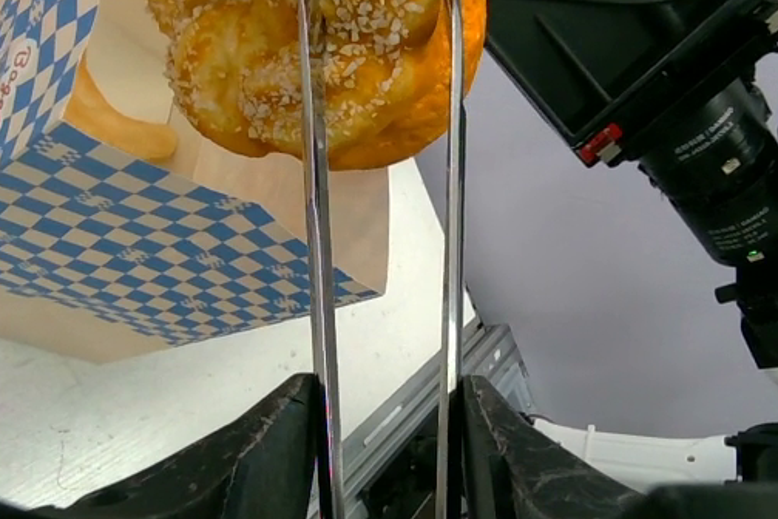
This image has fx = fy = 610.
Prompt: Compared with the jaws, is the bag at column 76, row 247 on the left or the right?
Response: left

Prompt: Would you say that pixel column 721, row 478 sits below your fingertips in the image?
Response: yes

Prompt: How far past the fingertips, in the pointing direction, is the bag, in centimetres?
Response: 10.4

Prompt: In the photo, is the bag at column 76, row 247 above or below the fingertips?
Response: above

